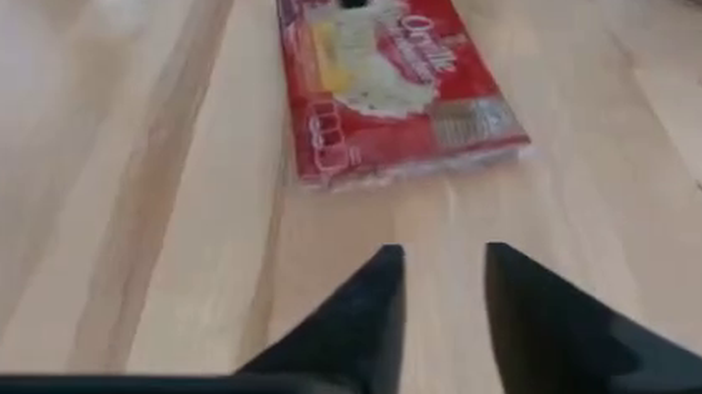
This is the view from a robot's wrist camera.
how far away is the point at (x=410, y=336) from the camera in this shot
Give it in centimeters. 19 centimeters
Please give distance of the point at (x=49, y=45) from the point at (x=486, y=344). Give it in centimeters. 29 centimeters
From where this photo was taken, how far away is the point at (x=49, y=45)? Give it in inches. 12 inches
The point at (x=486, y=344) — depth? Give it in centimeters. 19 centimeters
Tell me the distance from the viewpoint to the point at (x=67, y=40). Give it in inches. 12 inches
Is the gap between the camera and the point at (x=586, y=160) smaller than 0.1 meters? no
